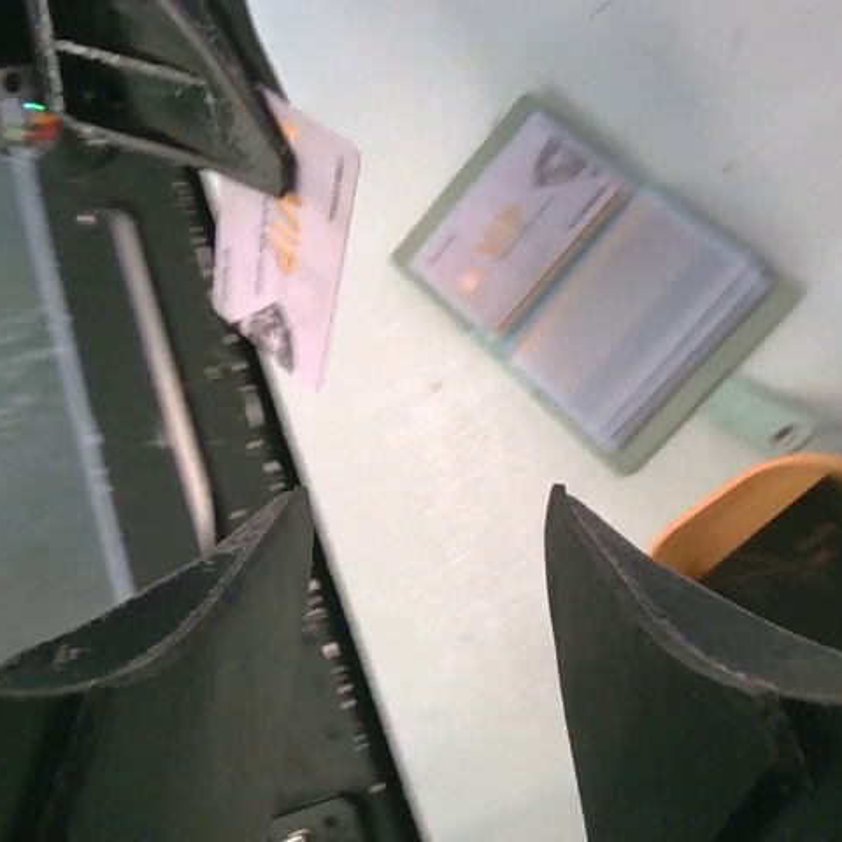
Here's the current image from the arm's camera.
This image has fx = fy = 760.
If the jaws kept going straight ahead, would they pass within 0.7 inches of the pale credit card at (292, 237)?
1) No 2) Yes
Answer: 1) No
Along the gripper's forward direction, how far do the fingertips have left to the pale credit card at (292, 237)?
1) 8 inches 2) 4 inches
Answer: 2) 4 inches
